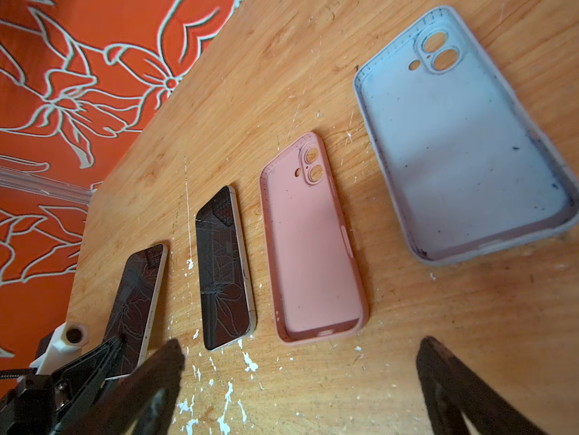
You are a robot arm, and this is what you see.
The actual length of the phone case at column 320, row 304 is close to 15.2 cm.
